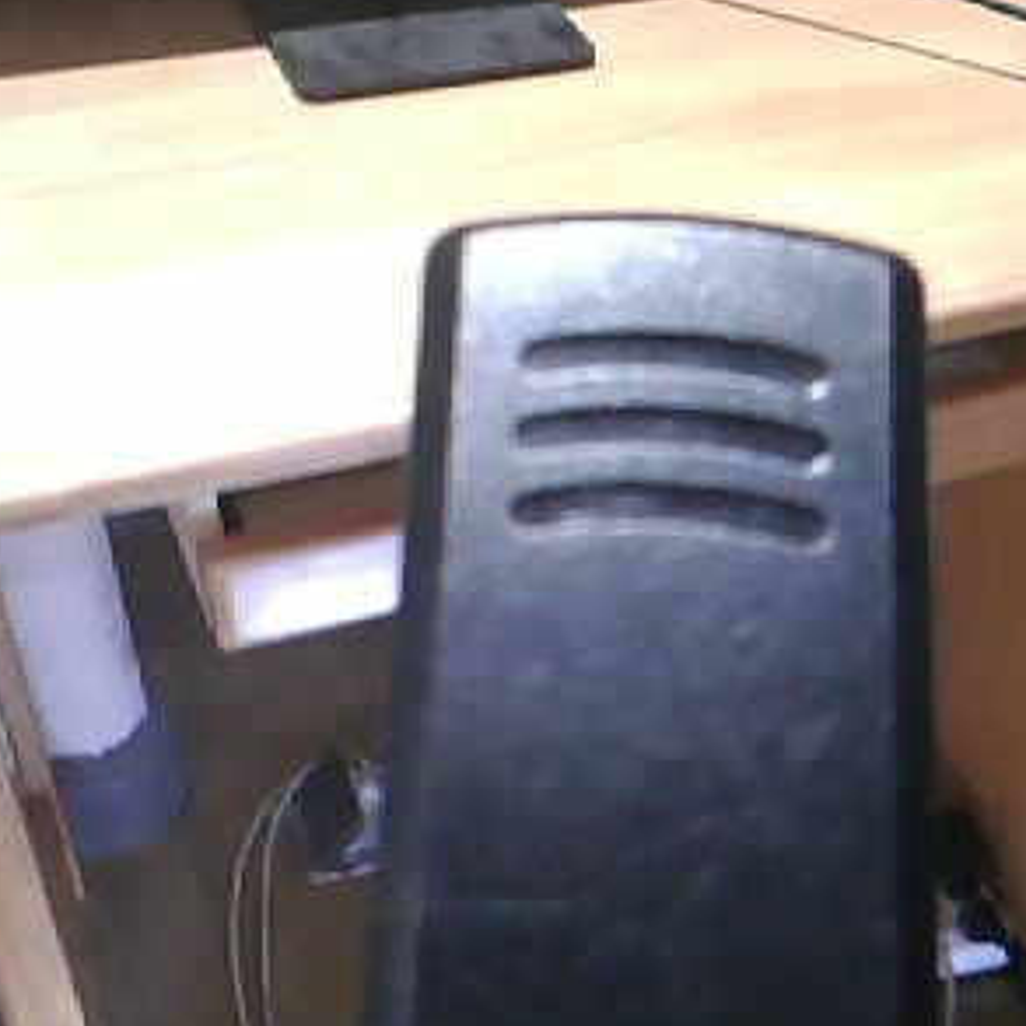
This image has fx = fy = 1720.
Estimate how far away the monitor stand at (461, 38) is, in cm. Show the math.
Real size: about 18.2 cm
Edges: (267, 38), (586, 38)
Size in pixels = 586 - 267 = 319 px
Distance from the camera = focal length * real size / size in pixels = 1720 * 18.2 / 319 = 98.1 cm
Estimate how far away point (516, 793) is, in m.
0.096
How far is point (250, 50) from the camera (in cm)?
99.6
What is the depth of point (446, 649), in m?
0.100
